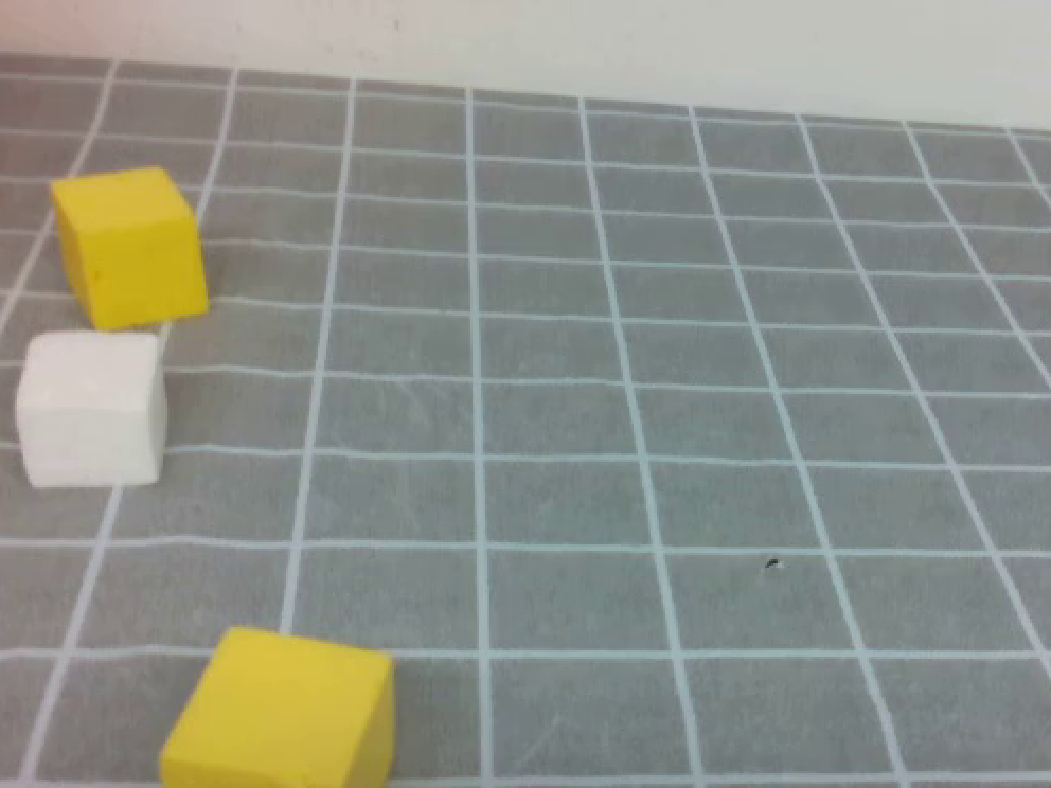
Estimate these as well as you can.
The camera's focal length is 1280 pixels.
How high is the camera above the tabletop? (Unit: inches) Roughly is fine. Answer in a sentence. The camera is at 9 inches.
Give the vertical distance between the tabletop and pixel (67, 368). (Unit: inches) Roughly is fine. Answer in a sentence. It's 1 inch up.
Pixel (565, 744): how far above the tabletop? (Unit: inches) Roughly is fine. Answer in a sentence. It's 0 inches up.
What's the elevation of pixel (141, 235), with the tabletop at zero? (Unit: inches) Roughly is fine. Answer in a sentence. Its height is 1 inch.
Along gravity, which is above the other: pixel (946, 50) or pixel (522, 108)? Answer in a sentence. Pixel (946, 50) is higher.
